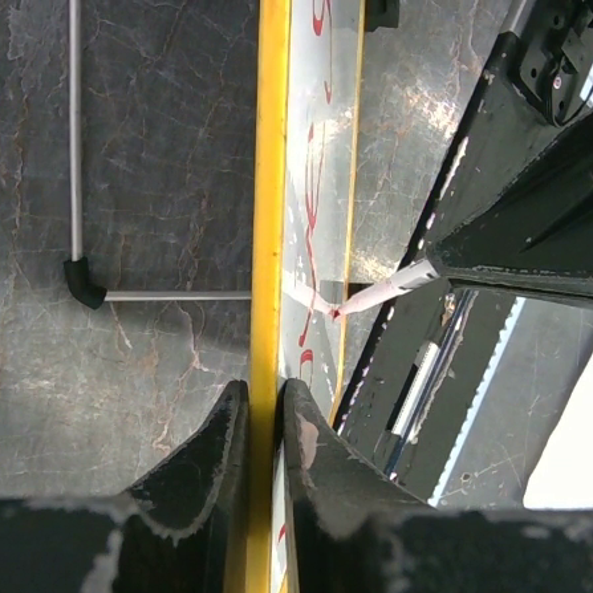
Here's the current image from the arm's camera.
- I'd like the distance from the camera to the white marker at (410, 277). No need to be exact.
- 24 centimetres
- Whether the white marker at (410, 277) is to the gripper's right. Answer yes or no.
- Yes
